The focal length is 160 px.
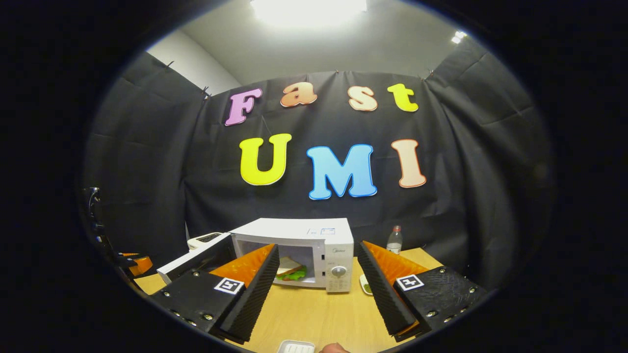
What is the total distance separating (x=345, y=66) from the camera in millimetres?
1704

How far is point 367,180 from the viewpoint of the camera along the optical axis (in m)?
0.739

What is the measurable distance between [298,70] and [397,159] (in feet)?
7.250

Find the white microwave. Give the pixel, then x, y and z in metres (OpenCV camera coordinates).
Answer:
(304,235), at (-0.034, 0.192, 0.449)

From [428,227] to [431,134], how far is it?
1.977 feet

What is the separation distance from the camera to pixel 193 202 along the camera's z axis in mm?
858

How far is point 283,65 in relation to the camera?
5.652ft

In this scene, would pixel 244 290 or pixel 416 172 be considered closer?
pixel 244 290

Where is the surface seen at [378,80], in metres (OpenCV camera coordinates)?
(0.436, -0.787, 0.835)

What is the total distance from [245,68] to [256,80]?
35.2cm

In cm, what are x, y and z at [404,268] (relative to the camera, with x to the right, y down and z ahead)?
(6.5, 7.4, 8.6)

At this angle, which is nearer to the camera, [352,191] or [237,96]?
[352,191]

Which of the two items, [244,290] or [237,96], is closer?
[244,290]

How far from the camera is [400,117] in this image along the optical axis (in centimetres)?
76.5

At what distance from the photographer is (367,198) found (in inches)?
28.66

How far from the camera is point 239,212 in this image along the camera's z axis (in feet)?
2.630

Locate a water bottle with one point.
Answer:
(394, 240)

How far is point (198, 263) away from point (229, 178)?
684mm

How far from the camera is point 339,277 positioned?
0.374 meters
